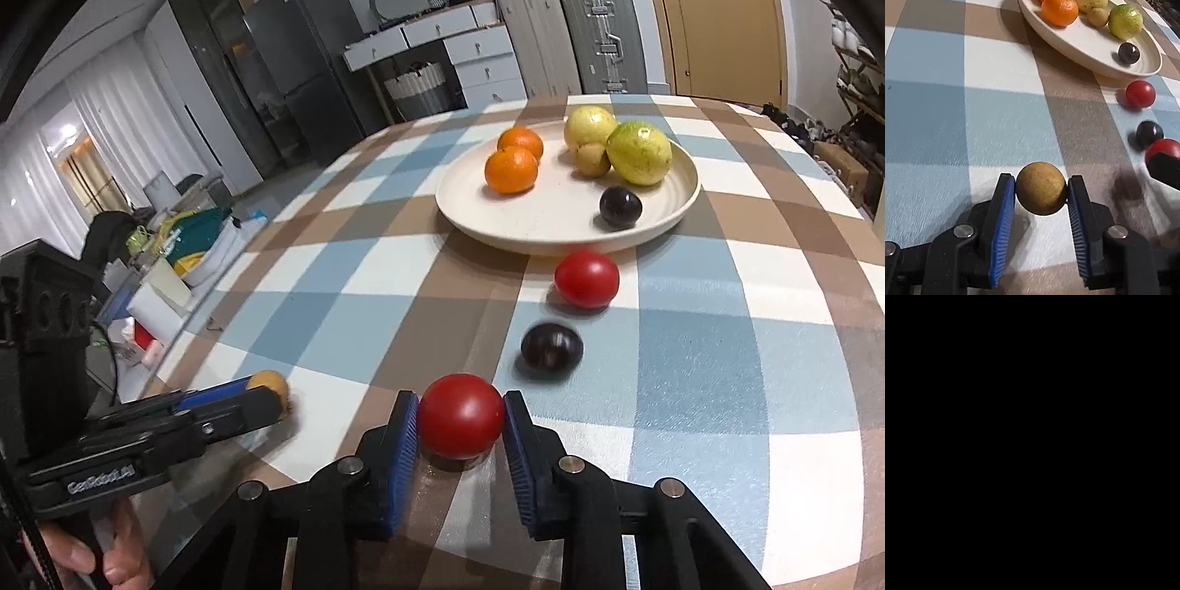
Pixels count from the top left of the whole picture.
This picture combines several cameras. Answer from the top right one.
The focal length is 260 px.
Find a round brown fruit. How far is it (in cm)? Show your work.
Pixel: (1041, 194)
Endpoints: (1039, 215), (1042, 161)
Apparent size = √((1042 - 1039)² + (215 - 161)²) = 54 px
True size ≈ 2.7 cm
Depth = focal length · true size / apparent size = 260 · 2.7 / 54 = 13.0 cm
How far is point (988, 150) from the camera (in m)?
0.181
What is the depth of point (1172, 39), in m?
0.529
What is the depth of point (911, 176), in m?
0.146
